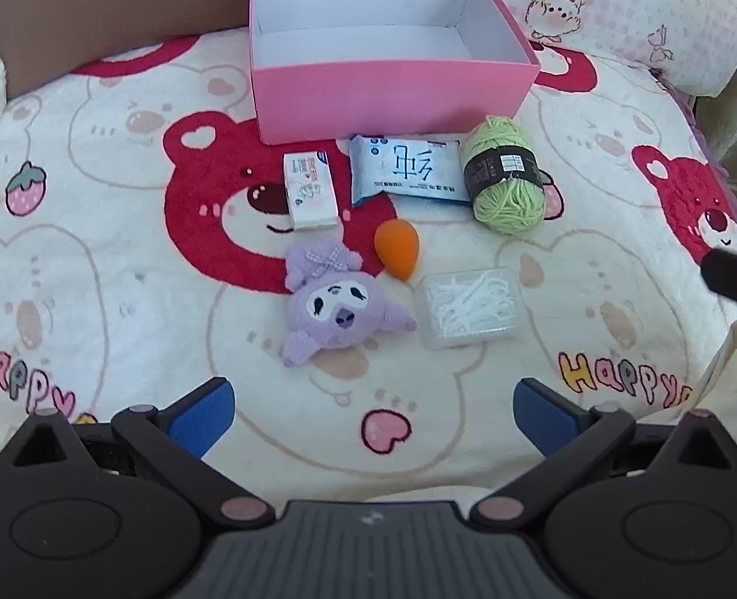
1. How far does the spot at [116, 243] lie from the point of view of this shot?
14.7 in.
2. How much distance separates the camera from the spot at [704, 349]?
15.3 in.
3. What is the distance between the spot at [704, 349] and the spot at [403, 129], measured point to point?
16.9 in.
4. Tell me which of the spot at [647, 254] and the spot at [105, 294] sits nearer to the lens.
The spot at [105, 294].
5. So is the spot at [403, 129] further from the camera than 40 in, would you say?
No.
